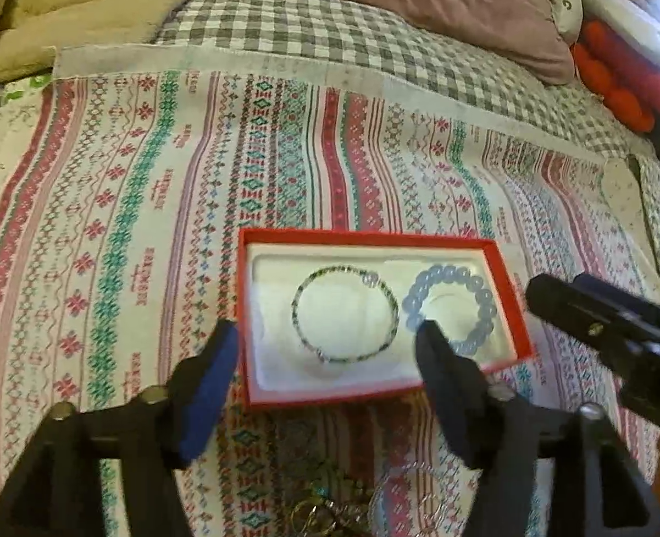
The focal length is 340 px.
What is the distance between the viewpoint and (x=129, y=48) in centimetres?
22.9

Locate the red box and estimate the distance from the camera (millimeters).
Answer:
[507, 291], 212 millimeters

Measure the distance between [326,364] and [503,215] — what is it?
0.832ft

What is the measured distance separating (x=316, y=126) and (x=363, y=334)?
0.211 meters

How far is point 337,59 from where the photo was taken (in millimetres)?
305

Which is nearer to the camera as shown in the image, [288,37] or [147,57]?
[147,57]

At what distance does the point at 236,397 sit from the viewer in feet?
0.598

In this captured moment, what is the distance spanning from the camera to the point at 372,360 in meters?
0.178

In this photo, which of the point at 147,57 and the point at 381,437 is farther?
the point at 147,57

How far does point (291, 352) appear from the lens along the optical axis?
16.7 centimetres

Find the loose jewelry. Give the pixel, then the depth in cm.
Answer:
(328, 515), 16.1 cm

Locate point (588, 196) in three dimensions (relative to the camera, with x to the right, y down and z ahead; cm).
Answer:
(38.4, -9.8, 38.5)

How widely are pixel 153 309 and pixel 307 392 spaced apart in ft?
0.355

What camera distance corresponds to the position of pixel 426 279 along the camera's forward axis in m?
0.208

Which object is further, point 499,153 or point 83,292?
point 499,153

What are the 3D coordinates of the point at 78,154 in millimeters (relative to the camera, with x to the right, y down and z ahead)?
(-229, -99, 232)

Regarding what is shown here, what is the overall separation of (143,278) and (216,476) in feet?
0.418

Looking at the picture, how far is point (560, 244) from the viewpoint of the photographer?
320 millimetres

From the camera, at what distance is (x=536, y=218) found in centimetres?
32.5
